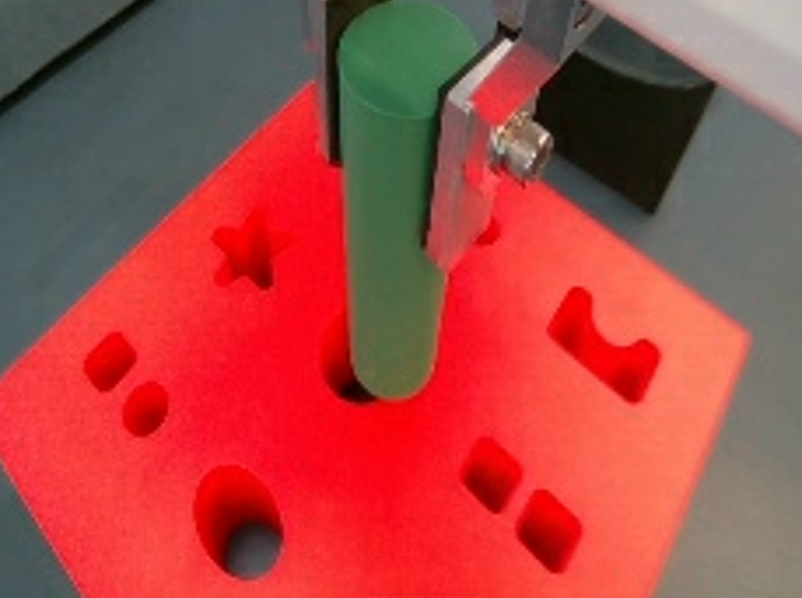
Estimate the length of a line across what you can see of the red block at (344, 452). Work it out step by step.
Physical span ≈ 24.2 cm
Edge pixels: (54, 331), (652, 581)
Span in pixels = √((652 - 54)² + (581 - 331)²) = 648 px
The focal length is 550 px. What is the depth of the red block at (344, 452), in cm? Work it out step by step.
Depth = focal length · physical span / span in pixels = 550 · 24.2 / 648 = 20.5 cm
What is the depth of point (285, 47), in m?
0.40
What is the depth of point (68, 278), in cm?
30.7
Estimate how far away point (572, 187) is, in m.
0.34
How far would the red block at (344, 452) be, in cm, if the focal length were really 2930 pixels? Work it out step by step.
Depth = focal length · physical span / span in pixels = 2930 · 24.2 / 648 = 109.4 cm
